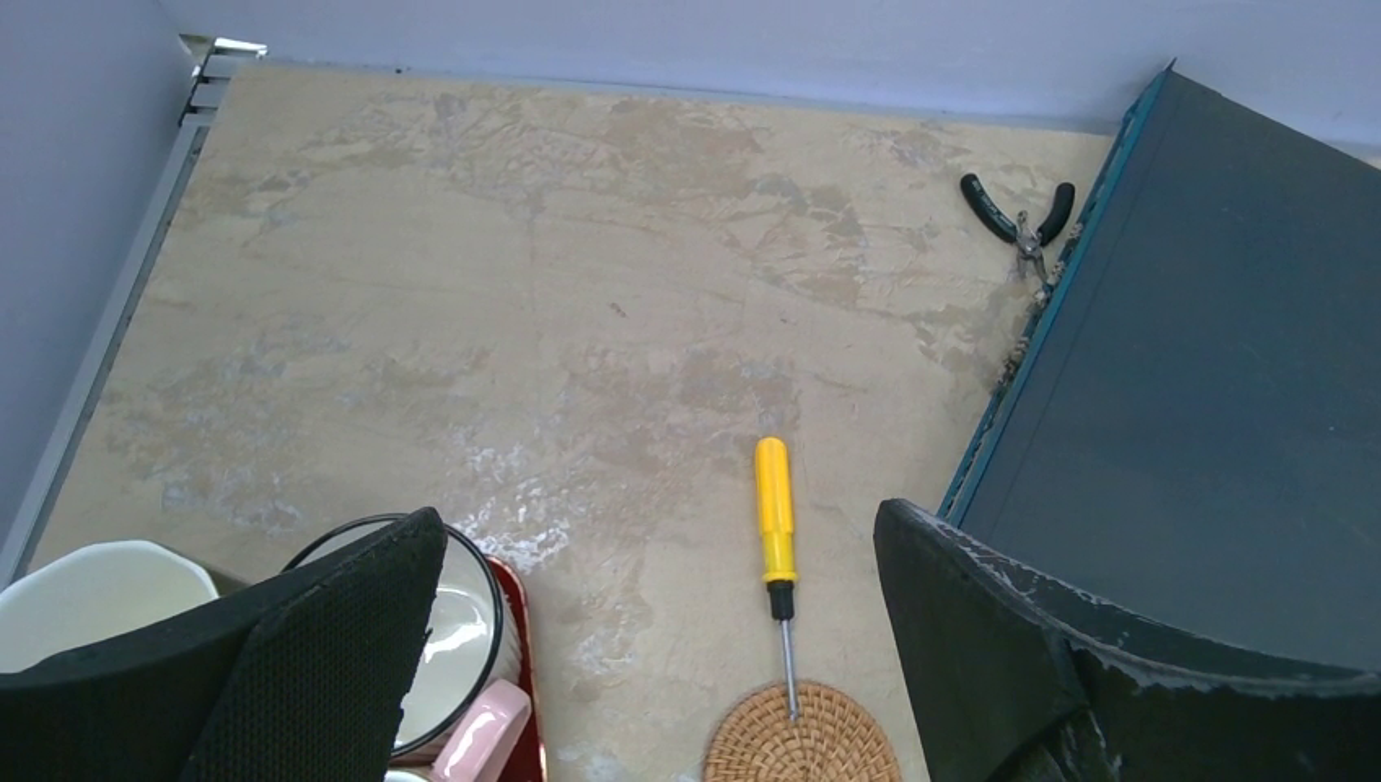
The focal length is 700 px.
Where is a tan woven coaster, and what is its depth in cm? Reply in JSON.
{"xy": [826, 748], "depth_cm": 34.1}
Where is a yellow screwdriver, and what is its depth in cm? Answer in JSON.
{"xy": [774, 473], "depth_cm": 38.7}
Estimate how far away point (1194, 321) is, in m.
0.42
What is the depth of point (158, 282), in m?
0.42
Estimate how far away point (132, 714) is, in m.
0.06
